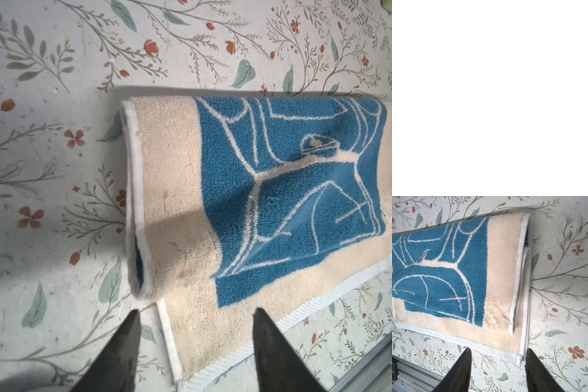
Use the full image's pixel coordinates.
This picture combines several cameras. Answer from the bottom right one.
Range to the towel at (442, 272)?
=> 7.2in
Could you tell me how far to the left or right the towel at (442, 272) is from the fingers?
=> 3.6in to the left
